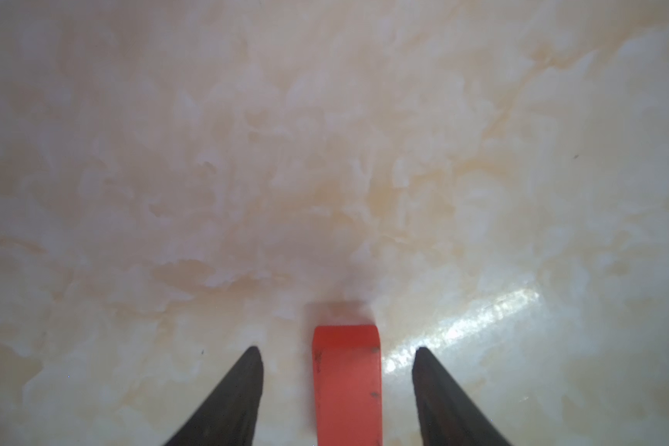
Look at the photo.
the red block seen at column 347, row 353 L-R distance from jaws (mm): 4 right
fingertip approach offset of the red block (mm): 9
